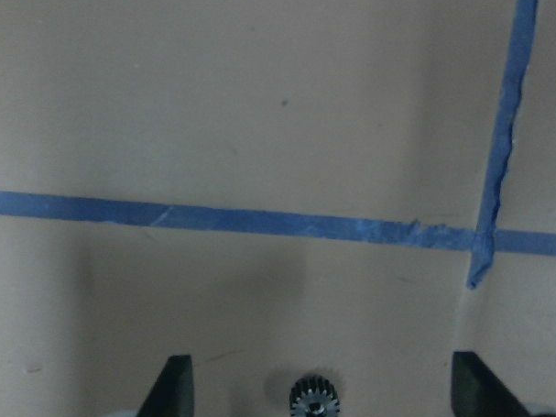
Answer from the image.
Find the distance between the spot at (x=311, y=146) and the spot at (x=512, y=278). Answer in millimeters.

107 mm.

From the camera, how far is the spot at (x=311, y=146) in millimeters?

177 mm.

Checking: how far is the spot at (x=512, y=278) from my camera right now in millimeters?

187 mm.

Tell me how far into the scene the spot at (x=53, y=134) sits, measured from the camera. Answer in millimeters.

175 mm.

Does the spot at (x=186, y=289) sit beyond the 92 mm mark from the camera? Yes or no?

Yes.

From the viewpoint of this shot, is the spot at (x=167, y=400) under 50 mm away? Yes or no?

No.

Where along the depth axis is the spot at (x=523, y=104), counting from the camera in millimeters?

175 mm.

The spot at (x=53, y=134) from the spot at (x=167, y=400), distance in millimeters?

118 mm.

